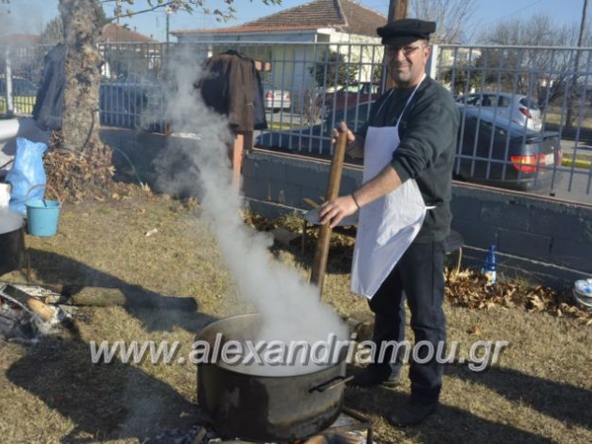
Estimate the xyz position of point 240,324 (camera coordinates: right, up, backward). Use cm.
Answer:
(-30, -55, -305)

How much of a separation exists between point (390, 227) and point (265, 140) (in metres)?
5.16

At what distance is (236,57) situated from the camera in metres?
7.46

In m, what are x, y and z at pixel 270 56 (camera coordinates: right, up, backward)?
(-0.35, 2.28, -7.78)

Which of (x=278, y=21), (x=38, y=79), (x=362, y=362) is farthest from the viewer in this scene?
(x=278, y=21)

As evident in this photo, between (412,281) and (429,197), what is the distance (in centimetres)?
48

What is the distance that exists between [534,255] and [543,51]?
1.99 metres

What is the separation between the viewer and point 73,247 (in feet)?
20.3

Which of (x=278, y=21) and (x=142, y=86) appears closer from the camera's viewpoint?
(x=142, y=86)

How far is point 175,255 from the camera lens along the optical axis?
20.0ft

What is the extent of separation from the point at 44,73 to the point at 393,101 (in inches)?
328

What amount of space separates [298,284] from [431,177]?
0.95 meters

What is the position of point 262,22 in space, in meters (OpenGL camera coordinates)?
(-1.98, 11.94, -33.69)

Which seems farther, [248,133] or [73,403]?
[248,133]

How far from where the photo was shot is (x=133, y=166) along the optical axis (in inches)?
365

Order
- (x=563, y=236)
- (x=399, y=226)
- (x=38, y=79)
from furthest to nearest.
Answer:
(x=38, y=79) → (x=563, y=236) → (x=399, y=226)

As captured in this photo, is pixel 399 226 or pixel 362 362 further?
pixel 362 362

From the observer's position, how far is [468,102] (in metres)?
6.13

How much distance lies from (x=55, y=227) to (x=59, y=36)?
6.26 meters

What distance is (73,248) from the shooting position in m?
6.17

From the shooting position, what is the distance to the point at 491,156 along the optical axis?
5935 mm

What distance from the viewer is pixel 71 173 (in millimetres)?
8007

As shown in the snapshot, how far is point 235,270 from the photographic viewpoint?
4.36 metres
